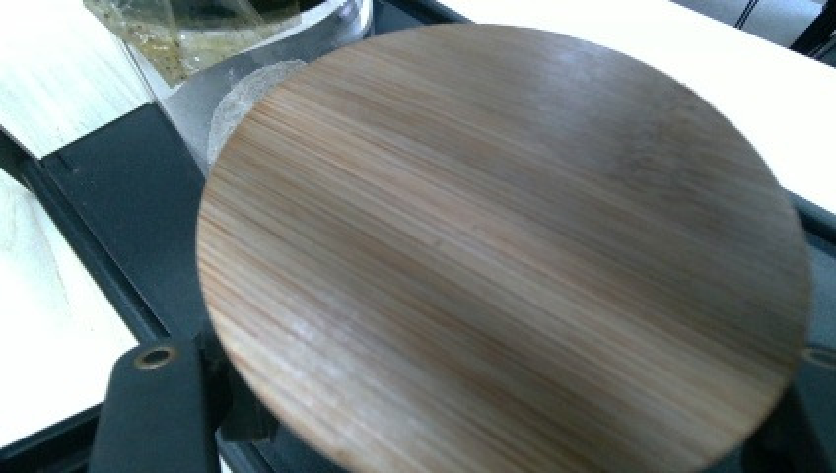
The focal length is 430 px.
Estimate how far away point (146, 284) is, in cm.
14.3
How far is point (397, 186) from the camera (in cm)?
7.1
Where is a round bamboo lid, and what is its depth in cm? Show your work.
Pixel: (503, 249)
Edges: (198, 249), (803, 249)
Apparent size = 803 - 198 = 605 px
True size ≈ 9.2 cm
Distance = focal length * true size / apparent size = 430 * 9.2 / 605 = 6.5 cm
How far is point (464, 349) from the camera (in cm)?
5.8
